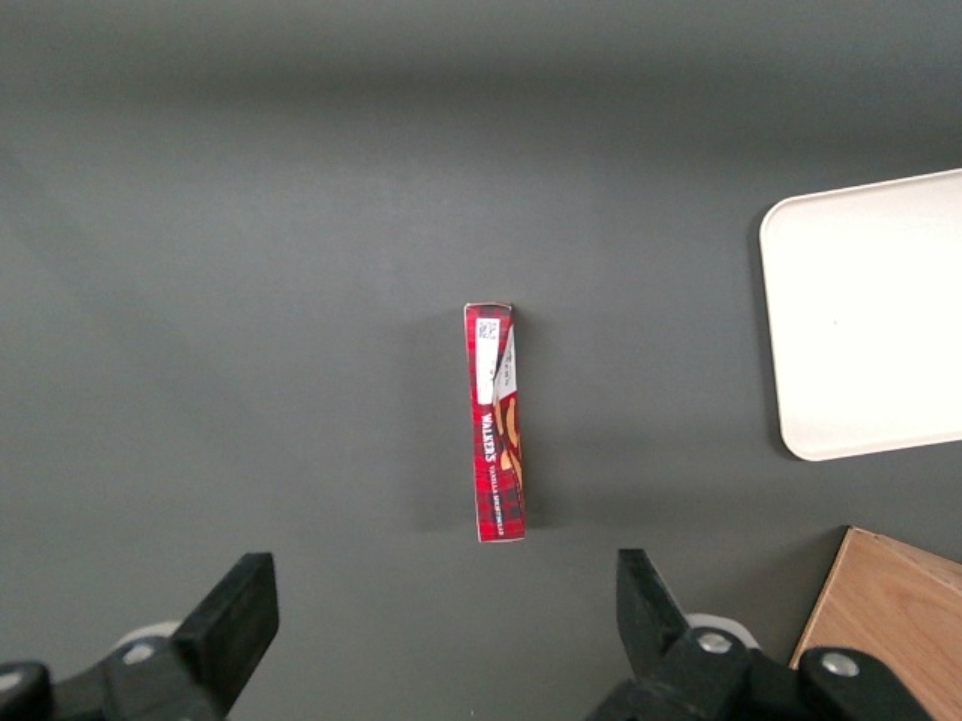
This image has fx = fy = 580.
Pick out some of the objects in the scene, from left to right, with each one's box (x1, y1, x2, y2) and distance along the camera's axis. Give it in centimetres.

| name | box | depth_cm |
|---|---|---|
| red snack box | [464, 303, 525, 542] | 50.3 |
| white plastic tray | [761, 170, 962, 460] | 57.8 |
| brown wooden block | [792, 529, 962, 721] | 51.9 |

